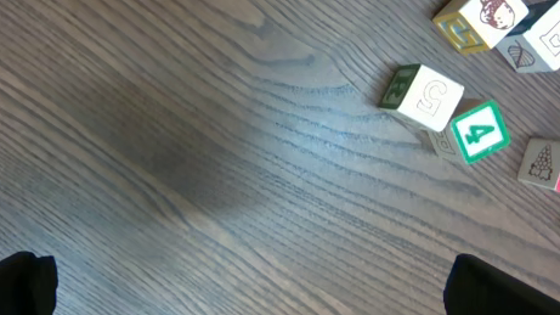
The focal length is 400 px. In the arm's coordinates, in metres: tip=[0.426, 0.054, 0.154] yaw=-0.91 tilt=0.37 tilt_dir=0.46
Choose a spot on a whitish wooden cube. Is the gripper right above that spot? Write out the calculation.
Whitish wooden cube: at (486, 9)
Going straight down, the gripper lands at: (215, 167)
Error right in the picture: about 0.153 m
Error up in the picture: about 0.096 m
Picture right, in the arm's axes = (cos(yaw), sin(yaw)) = (cos(-0.91), sin(-0.91)) = (0.614, -0.790)
Picture up, in the arm's axes = (-sin(yaw), cos(yaw)) = (0.790, 0.614)
Move = error right * picture right + error up * picture up = 0.153 * (0.614, -0.790) + 0.096 * (0.790, 0.614) = (0.170, -0.062) m
Goal = tip + move = (0.426, 0.054) + (0.170, -0.062) = (0.596, -0.008) m
Length of the move = sqrt(0.170^2 + (-0.062)^2) = 0.181 m
Lined up (within 0.02 m)? 0.181 >= 0.02, so no
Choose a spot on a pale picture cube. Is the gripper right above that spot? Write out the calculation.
Pale picture cube: at (422, 97)
Going straight down, the gripper lands at: (215, 167)
Error right in the picture: about 0.118 m
Error up in the picture: about 0.045 m
Picture right, in the arm's axes = (cos(yaw), sin(yaw)) = (cos(-0.91), sin(-0.91)) = (0.614, -0.790)
Picture up, in the arm's axes = (-sin(yaw), cos(yaw)) = (0.790, 0.614)
Move = error right * picture right + error up * picture up = 0.118 * (0.614, -0.790) + 0.045 * (0.790, 0.614) = (0.108, -0.066) m
Goal = tip + move = (0.426, 0.054) + (0.108, -0.066) = (0.534, -0.012) m
Length of the move = sqrt(0.108^2 + (-0.066)^2) = 0.127 m
Lined up (within 0.02 m)? 0.127 >= 0.02, so no
